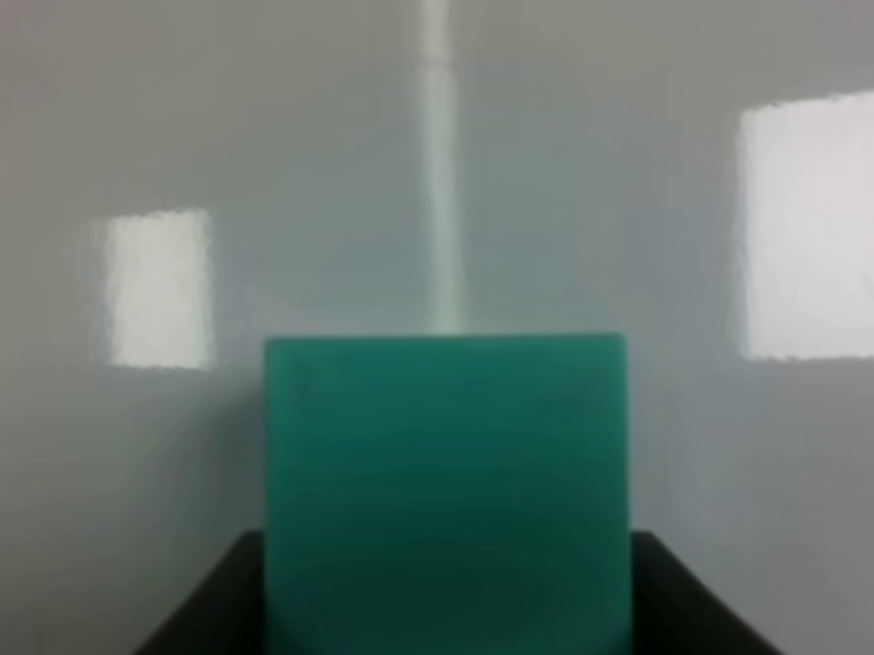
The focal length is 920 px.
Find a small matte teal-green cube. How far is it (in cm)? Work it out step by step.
Location: (447, 517)
Endpoints: (266, 534), (629, 530)
Apparent span = sqrt((629 - 266)^2 + (534 - 530)^2) = 363 px
Actual span: about 4.5 cm
Distance from the camera = focal length * actual span / apparent span = 920 * 4.5 / 363 = 11.4 cm
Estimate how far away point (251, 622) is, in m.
0.106
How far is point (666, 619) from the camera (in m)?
0.101
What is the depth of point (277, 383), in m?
0.116
